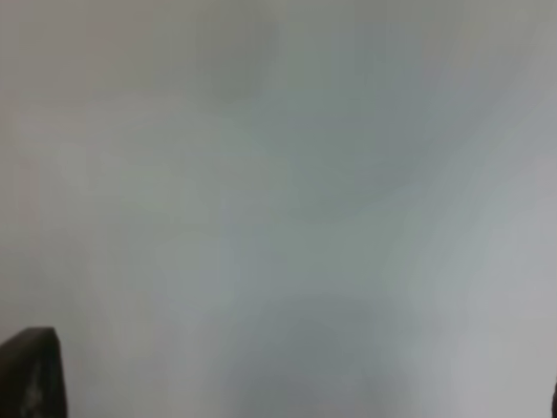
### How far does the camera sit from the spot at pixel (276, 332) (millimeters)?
347

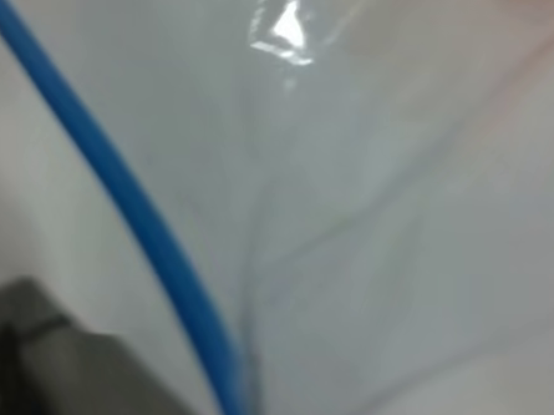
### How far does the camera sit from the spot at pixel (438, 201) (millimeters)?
245

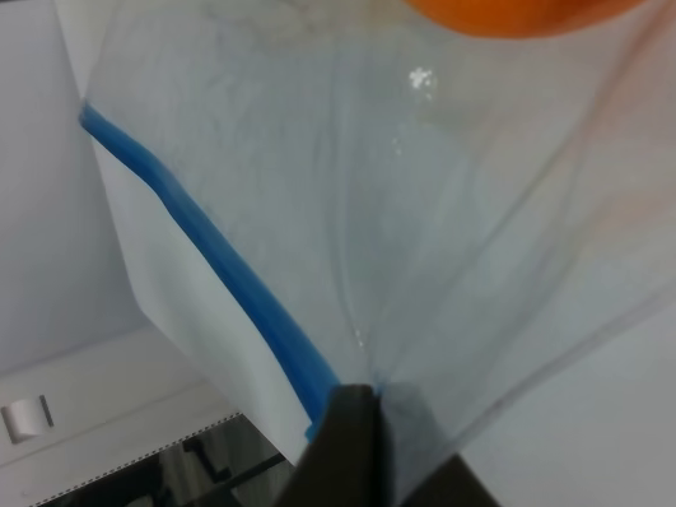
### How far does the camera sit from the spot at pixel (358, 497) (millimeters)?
86

